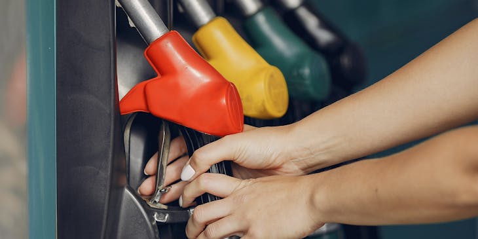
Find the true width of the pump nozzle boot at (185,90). 7.3 centimeters.
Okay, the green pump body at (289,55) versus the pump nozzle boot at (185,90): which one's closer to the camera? The pump nozzle boot.
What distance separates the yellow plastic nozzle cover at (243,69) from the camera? 91.9 centimeters.
